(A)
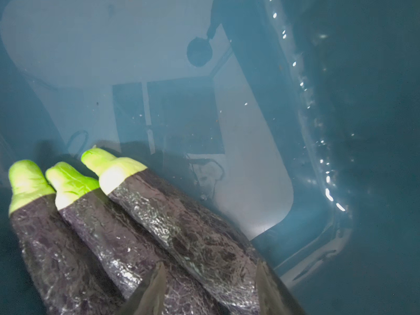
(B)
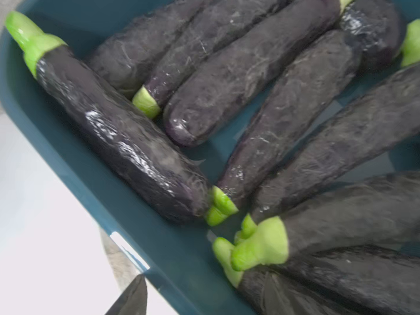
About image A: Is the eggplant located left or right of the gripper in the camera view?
left

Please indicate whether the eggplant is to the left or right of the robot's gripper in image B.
left

